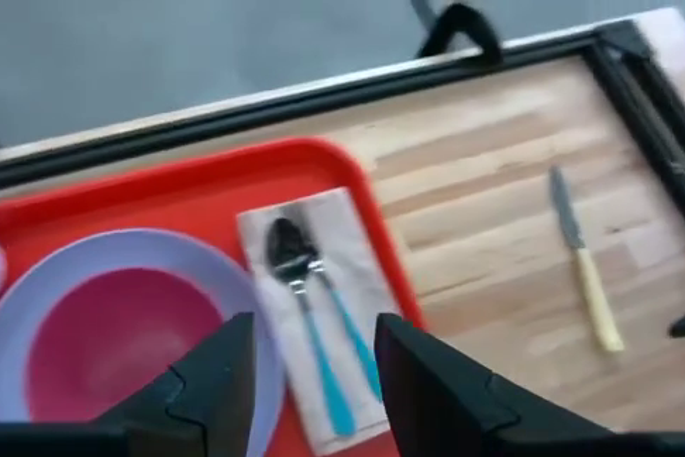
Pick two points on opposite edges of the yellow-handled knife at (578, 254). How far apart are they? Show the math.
Physical span ≈ 21.4 cm
Edges: (549, 170), (613, 353)
Apparent span = √((613 − 549)² + (353 − 170)²) = 194 px
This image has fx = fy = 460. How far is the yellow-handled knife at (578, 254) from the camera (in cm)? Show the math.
Depth = focal length × physical span ÷ apparent span = 460 × 21.4 ÷ 194 = 50.7 cm
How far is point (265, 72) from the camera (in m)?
1.593
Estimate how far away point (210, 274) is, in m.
0.423
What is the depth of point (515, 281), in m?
0.486
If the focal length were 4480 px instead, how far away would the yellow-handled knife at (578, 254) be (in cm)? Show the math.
Depth = focal length × physical span ÷ apparent span = 4480 × 21.4 ÷ 194 = 494.2 cm
